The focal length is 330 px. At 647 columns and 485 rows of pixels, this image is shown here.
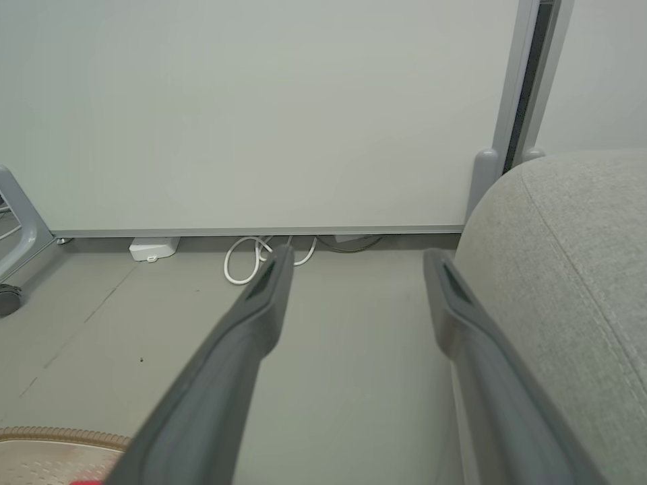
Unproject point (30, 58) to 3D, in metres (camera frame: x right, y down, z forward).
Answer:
(-0.475, -0.298, 0.560)

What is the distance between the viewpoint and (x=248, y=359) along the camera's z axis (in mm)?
77

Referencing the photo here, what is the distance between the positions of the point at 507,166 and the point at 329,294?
1.342ft

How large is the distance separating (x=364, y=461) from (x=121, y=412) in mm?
359

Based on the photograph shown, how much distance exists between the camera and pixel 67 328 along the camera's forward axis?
25.86 inches

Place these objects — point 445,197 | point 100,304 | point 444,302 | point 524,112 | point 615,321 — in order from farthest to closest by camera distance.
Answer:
point 100,304
point 445,197
point 524,112
point 615,321
point 444,302

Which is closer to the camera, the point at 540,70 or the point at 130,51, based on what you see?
the point at 540,70

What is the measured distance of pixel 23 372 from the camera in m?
0.586

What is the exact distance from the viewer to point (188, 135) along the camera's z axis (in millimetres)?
605

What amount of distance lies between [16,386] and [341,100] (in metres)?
0.701

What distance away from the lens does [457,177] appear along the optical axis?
58.0 cm

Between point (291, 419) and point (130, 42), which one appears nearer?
point (291, 419)

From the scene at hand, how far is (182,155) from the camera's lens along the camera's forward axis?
0.632 m

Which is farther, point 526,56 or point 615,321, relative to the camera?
point 526,56

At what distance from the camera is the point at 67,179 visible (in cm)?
70.2

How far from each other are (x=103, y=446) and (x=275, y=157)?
46.3 cm

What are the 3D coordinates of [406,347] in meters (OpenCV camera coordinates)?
(0.137, 0.174, 0.530)

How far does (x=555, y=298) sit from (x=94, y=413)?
2.030 feet

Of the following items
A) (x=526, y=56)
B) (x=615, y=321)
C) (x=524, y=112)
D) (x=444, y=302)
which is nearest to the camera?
(x=444, y=302)

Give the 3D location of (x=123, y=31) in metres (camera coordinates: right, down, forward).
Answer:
(-0.300, -0.317, 0.515)

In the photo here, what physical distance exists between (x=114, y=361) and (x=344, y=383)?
0.388 metres

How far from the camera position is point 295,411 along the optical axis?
0.475 metres

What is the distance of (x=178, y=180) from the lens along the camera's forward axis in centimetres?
66.7
